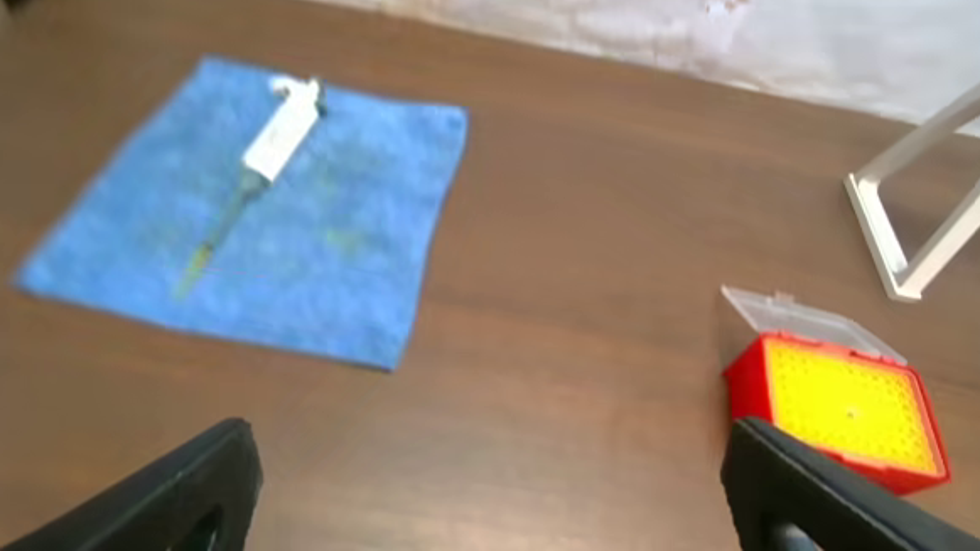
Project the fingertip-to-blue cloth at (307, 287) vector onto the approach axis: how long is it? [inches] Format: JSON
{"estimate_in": 11.8}
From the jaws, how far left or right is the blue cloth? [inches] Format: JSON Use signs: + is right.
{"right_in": -6.1}
